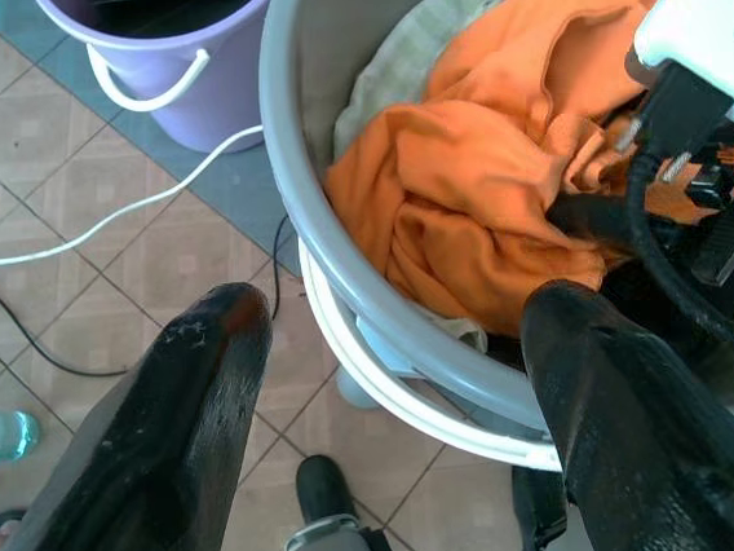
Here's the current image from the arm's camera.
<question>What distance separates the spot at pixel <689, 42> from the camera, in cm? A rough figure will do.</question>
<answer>Looks like 14 cm.</answer>
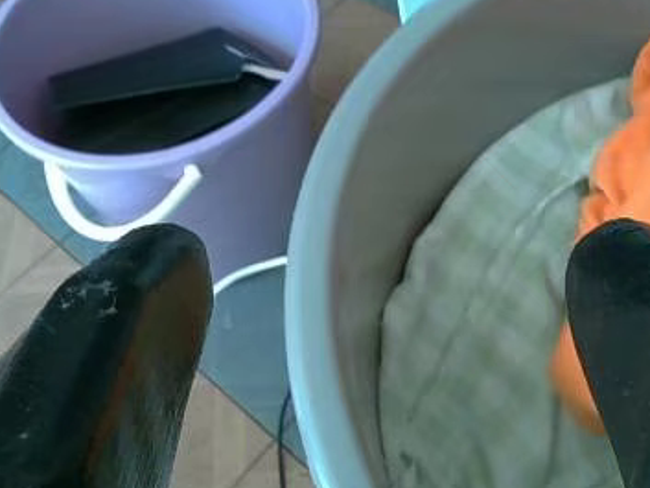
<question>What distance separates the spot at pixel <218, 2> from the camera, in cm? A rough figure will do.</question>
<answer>Looks like 80 cm.</answer>
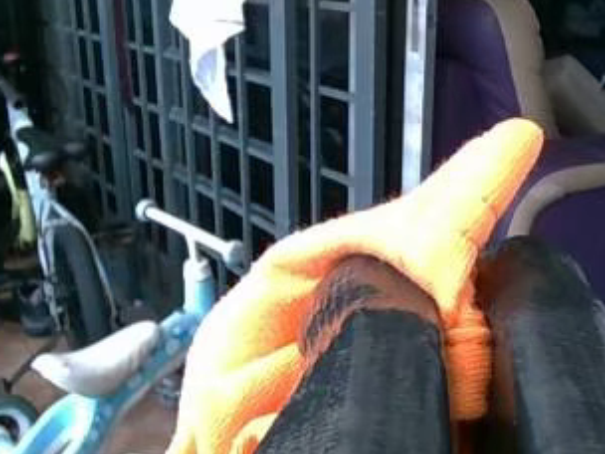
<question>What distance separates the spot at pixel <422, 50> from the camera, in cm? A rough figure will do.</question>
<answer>Looks like 125 cm.</answer>
